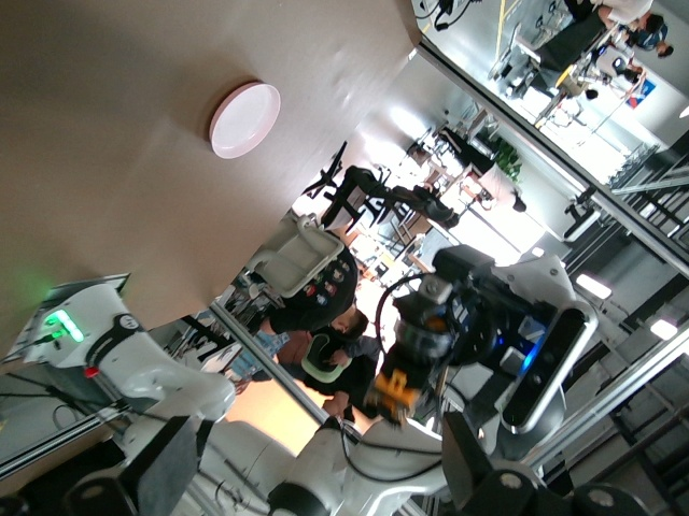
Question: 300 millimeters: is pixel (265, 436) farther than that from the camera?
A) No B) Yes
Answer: B

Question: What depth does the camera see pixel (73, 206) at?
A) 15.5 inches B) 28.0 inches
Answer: B

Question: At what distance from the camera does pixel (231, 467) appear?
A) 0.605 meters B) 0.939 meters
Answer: A

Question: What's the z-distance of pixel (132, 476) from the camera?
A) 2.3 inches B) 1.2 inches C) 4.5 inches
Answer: C

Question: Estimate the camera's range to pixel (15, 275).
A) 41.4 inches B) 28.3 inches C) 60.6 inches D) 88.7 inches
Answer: B

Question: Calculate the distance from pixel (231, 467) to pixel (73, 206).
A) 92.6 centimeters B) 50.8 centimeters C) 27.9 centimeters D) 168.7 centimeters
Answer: B

